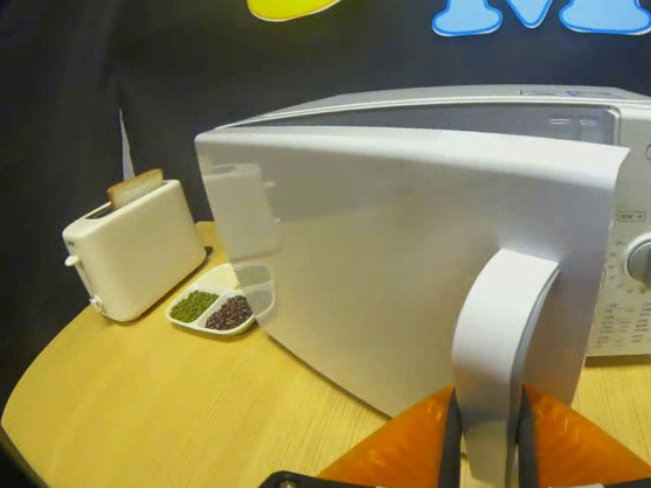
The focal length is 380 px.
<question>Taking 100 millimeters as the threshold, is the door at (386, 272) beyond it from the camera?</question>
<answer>yes</answer>
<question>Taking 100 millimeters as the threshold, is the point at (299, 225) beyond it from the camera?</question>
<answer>yes</answer>
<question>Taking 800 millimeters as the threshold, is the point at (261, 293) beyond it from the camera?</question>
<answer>no</answer>
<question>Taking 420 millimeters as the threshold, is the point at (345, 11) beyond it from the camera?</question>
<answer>yes</answer>
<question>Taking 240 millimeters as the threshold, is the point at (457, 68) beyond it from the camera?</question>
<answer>yes</answer>
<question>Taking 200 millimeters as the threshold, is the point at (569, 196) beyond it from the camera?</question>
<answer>no</answer>
